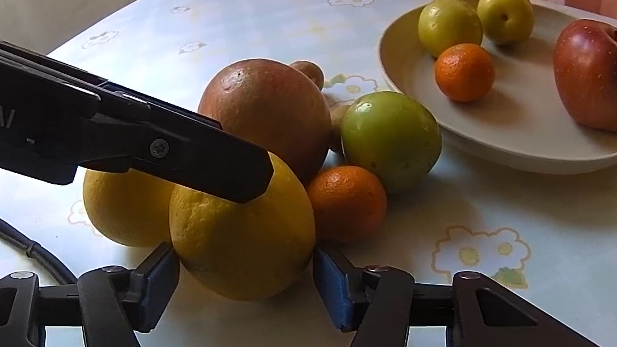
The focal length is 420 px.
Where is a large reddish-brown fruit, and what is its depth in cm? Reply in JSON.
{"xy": [264, 102], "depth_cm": 17.3}
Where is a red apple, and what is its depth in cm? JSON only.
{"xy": [599, 90], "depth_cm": 15.5}
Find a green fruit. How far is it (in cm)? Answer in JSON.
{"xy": [391, 137], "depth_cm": 17.0}
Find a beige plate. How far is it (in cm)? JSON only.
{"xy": [521, 127], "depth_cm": 20.0}
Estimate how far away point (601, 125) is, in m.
0.17
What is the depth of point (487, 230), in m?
0.17
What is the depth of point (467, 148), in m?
0.18
